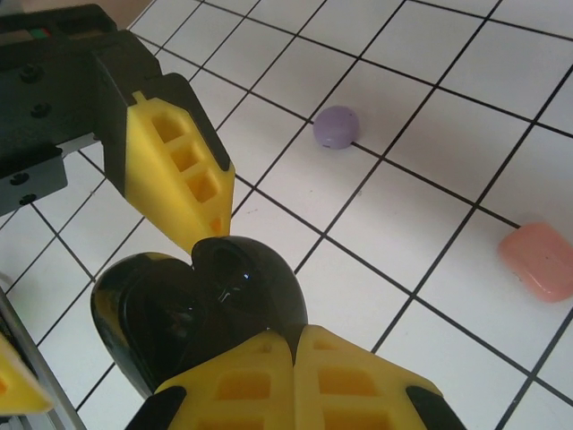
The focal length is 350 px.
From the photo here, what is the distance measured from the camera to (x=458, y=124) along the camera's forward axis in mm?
351

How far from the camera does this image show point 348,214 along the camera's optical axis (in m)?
0.352

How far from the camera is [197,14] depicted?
0.548 metres

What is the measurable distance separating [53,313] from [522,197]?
1.694 feet

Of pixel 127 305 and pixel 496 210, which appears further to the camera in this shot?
pixel 496 210

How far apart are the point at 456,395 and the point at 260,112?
35.3 centimetres

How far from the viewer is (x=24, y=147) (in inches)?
5.02

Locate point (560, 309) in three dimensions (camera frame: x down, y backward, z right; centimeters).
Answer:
(7.0, -27.0, 21.2)

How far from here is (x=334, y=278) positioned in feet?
1.091

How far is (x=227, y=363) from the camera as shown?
72 millimetres

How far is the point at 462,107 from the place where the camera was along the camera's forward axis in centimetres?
35.6

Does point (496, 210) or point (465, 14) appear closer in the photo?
point (496, 210)

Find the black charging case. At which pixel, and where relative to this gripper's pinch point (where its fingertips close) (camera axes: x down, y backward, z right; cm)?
(198, 305), offset (-1.3, 0.4, -2.4)

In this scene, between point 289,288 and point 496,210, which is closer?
point 289,288

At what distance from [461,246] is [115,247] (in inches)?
14.99

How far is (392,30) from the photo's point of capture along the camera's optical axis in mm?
419

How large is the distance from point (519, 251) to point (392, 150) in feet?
0.489

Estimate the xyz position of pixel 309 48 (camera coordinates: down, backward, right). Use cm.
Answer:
(-21.7, -45.0, 3.0)
